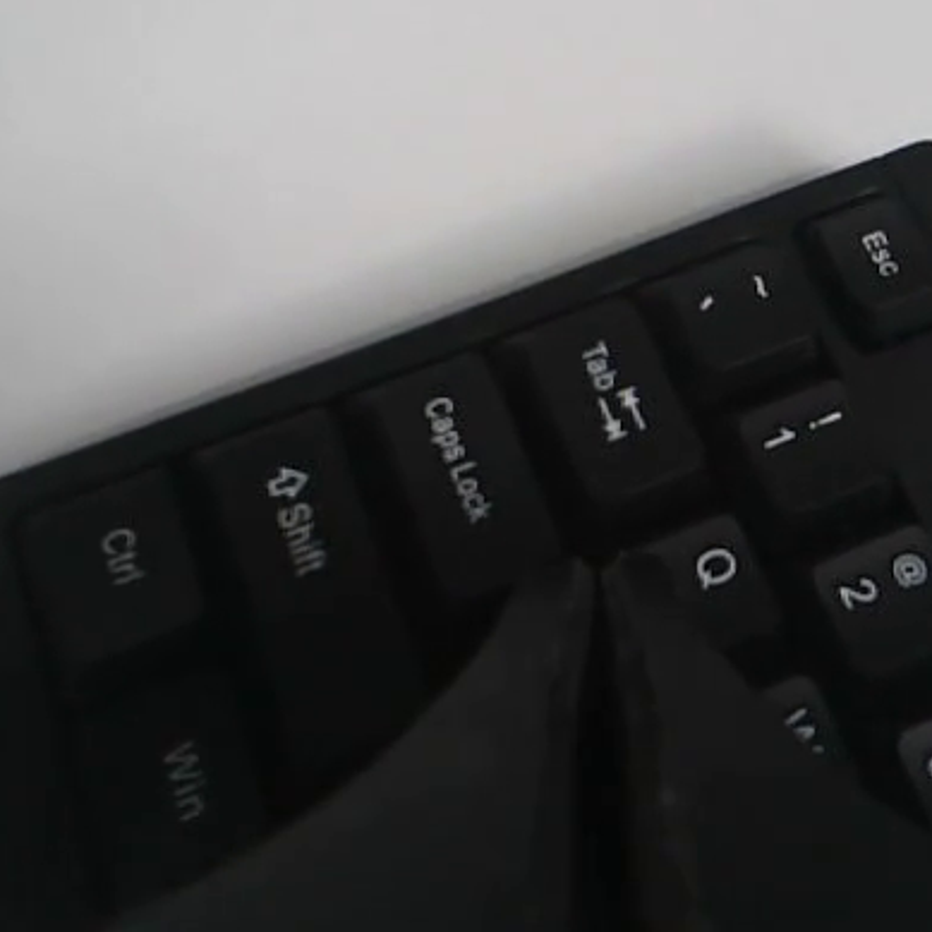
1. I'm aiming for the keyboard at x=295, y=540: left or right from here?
Left.
